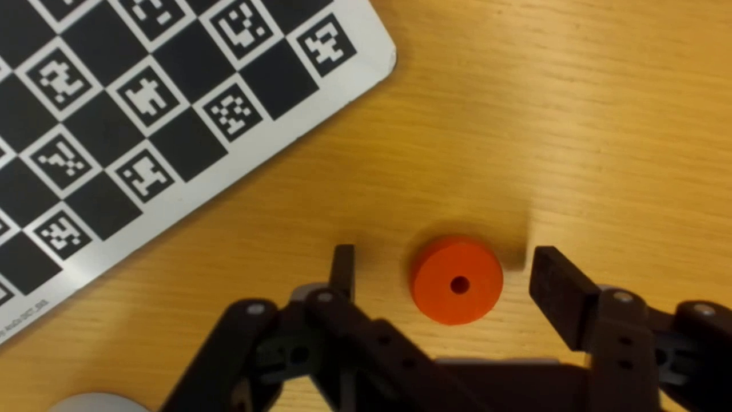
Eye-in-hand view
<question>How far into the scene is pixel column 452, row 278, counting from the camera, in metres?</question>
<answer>About 0.167 metres.</answer>
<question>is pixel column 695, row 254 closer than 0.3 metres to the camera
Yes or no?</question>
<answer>Yes.</answer>
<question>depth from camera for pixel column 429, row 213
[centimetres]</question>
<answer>About 16.9 centimetres.</answer>
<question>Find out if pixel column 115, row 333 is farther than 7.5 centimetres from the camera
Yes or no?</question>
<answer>Yes.</answer>
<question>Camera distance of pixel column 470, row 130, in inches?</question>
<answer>About 6.3 inches.</answer>
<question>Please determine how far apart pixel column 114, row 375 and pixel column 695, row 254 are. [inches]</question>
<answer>About 10.1 inches.</answer>
